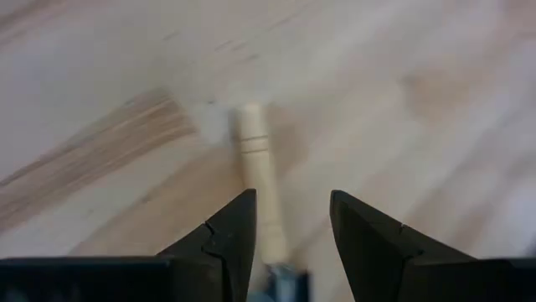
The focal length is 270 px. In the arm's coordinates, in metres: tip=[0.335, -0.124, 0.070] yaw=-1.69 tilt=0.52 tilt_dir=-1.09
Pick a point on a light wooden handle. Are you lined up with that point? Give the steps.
Light wooden handle: at (257, 158)
Going straight down, the gripper lands at: (233, 174)
Gap right in the image ≈ 0.017 m
Gap up in the image ≈ 0.010 m
Image right, in the arm's axes = (cos(yaw), sin(yaw)) = (cos(-1.69), sin(-1.69)) = (-0.119, -0.993)
Image up, in the arm's axes = (-sin(yaw), cos(yaw)) = (0.993, -0.119)
Move = gap right × image right + gap up × image up = 0.017 × (-0.119, -0.993) + 0.010 × (0.993, -0.119) = (0.008, -0.018) m
Goal = tip + move = (0.335, -0.124) + (0.008, -0.018) = (0.343, -0.142) m
Distance to move = √(0.008² + (-0.018)²) = 0.01970 m
Lined up (within 0.02 m)? 0.01970 < 0.02, so yes
